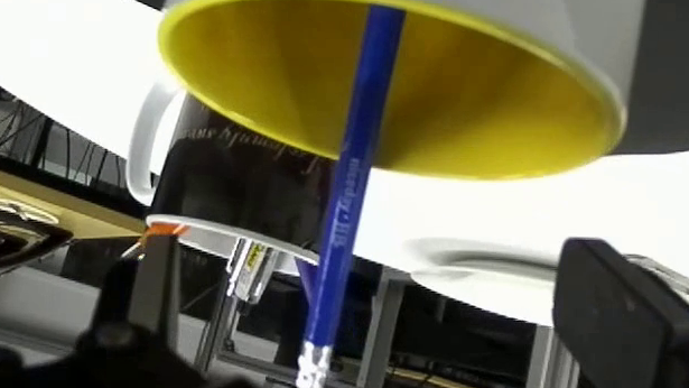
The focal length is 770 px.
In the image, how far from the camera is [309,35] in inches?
7.06

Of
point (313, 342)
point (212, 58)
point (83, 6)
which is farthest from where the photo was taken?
point (83, 6)

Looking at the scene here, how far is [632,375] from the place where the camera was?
0.477ft

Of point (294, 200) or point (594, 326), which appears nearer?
point (594, 326)

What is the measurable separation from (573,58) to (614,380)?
7.0 centimetres

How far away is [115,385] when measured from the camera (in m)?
0.101

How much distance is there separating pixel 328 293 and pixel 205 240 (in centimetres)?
20.2

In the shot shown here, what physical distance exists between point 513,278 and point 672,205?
0.261 metres

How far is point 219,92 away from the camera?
0.163 m

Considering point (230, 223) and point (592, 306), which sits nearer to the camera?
point (592, 306)

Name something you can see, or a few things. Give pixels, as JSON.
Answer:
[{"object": "blue pencil", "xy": [346, 206]}]

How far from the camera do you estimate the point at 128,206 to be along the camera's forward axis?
1269 mm

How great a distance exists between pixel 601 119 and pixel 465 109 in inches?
1.79

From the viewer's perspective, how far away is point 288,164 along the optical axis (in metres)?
0.311

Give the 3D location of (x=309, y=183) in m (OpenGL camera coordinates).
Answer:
(-0.015, 0.004, -0.316)

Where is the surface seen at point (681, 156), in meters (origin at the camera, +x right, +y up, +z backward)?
(0.157, 0.018, -0.396)

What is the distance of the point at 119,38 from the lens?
40.7cm

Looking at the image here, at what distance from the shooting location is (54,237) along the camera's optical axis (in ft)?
5.132
